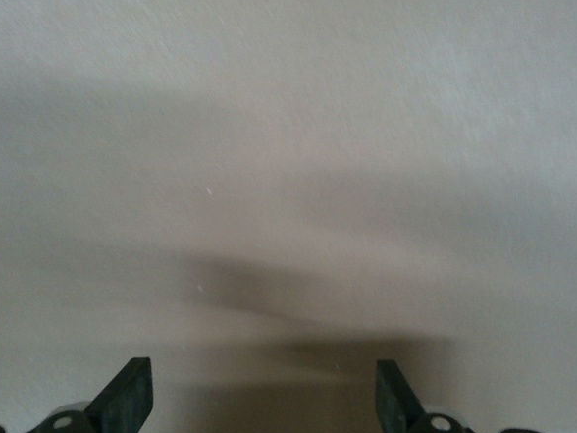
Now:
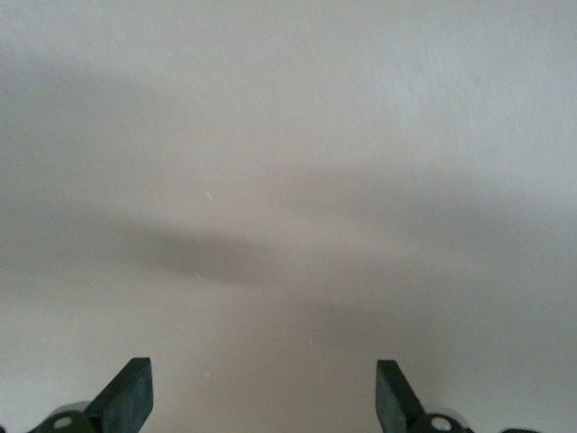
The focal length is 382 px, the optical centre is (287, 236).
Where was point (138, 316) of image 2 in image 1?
[134, 335]
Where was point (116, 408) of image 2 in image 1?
on the gripper
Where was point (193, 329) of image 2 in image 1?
[197, 350]
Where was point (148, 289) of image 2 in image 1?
[143, 303]
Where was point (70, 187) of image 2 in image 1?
[48, 183]
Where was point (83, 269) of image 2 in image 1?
[69, 279]
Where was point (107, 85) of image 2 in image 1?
[83, 60]
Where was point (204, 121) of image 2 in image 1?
[199, 98]
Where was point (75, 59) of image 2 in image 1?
[44, 29]
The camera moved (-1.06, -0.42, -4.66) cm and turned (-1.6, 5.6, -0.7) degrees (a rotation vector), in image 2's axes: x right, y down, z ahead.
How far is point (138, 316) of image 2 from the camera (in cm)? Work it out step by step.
Match in image 1: (134, 335)
Lens distortion: small
With the camera's turn undone = (134, 335) rotated by (1.6, -5.6, 0.7) degrees = (89, 326)
Disparity in x = 89 - 138 = -49 px
Pixels from centre = 89 - 287 = -198 px
Depth = (focal length * move right - pixels from centre * move ahead) / disparity = (382 * (-1.06) - (-198) * (-4.66)) / (-49) = (-404.92 - 922.68) / (-49) = -1327.6 / (-49) = 27.1 cm
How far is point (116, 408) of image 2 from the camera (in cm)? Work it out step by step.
Match in image 1: it moves with the camera, so can't triangulate
Estimated depth ≈ 12.1 cm
